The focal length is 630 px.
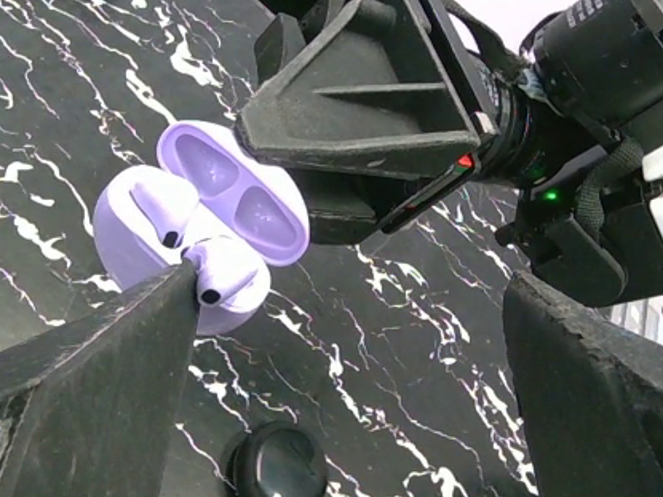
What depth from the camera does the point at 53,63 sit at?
1.218 ft

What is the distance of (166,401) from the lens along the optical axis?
130mm

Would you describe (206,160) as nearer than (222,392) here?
Yes

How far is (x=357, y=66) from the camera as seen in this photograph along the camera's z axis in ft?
0.67

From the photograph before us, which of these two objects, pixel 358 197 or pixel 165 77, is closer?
pixel 358 197

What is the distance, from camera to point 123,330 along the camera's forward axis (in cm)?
10.6

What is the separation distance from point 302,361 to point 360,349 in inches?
1.87

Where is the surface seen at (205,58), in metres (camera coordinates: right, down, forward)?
(-0.093, -0.140, 0.456)

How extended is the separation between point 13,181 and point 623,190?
0.982 feet

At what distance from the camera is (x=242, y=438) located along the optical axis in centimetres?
32.5

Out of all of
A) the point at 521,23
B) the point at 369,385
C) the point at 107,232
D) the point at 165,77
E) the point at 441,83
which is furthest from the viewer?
the point at 521,23

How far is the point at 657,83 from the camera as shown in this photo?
9.42 inches

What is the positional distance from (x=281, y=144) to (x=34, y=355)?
0.09 m

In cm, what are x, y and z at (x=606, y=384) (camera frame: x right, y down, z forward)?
(3.8, 1.9, 8.7)

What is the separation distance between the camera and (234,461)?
0.31 metres

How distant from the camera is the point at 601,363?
3.52 inches

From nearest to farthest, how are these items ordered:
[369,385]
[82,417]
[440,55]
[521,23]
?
[82,417], [440,55], [369,385], [521,23]

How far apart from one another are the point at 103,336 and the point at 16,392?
0.076ft

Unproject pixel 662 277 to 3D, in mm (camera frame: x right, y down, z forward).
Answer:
(155, 14, 288)

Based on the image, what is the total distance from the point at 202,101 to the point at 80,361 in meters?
0.36

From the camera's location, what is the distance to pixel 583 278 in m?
0.29

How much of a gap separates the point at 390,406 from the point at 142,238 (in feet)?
0.90

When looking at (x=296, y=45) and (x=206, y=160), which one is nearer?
(x=206, y=160)
